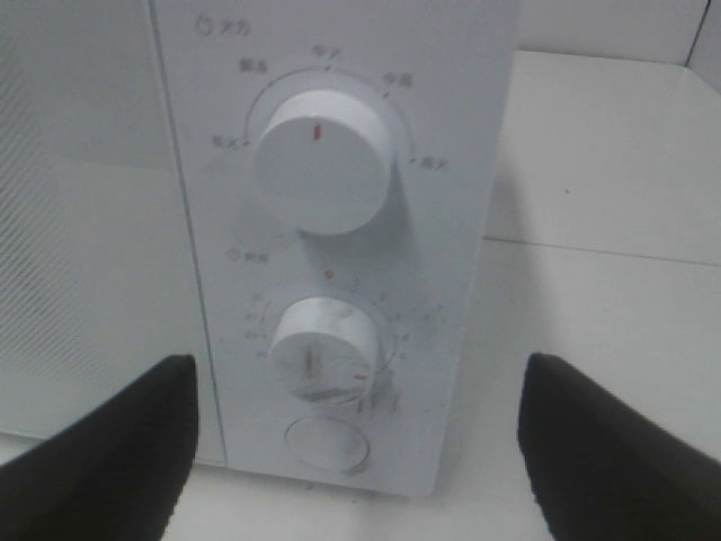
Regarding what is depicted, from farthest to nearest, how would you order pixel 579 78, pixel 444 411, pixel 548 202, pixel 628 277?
1. pixel 579 78
2. pixel 548 202
3. pixel 628 277
4. pixel 444 411

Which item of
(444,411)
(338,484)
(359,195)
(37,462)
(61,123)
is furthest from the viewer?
(338,484)

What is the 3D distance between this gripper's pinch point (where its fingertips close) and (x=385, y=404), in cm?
10.2

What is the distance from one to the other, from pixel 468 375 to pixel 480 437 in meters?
0.044

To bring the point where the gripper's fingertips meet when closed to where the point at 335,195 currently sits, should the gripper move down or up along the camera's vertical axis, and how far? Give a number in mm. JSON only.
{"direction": "up", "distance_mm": 45}

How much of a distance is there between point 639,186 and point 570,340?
26.0cm

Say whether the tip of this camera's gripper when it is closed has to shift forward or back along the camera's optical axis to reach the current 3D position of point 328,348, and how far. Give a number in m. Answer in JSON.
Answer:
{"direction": "forward", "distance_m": 0.062}

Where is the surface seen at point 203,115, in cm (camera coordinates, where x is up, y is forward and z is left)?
(3.8, 16.0, 4.5)

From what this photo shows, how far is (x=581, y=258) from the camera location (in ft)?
1.472

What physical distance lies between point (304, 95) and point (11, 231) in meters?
0.121

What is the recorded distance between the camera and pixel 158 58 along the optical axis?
6.02 inches

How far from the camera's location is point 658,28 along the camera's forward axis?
2.819 ft

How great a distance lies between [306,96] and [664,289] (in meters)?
0.370

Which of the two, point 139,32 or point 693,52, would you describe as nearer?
point 139,32

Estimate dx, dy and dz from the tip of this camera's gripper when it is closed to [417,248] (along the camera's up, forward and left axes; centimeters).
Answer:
(3.1, 5.5, -1.8)

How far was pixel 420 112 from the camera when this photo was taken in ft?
0.495

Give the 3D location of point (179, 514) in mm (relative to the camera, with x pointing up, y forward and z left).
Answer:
(-120, 257, 82)

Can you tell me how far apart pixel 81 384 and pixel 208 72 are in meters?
0.156

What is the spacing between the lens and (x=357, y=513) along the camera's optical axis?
0.262m

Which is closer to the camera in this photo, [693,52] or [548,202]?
[548,202]

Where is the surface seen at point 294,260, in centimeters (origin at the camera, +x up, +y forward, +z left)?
(-0.4, 18.5, 2.2)

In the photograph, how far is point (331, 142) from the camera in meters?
0.142

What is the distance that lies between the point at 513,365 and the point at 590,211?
0.225m

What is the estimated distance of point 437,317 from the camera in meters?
0.190

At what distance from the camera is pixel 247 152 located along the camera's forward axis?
16.5 cm

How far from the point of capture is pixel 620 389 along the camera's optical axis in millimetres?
336

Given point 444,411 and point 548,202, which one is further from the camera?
point 548,202
